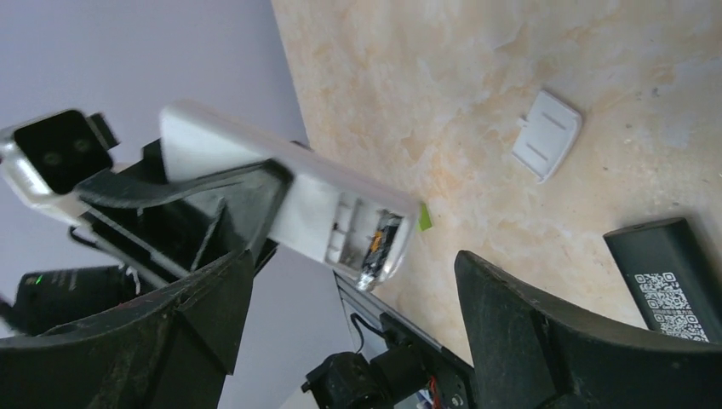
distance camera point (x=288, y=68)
66.9 centimetres.

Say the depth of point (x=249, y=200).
16.7 centimetres.

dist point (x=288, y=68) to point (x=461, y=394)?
58.3 centimetres.

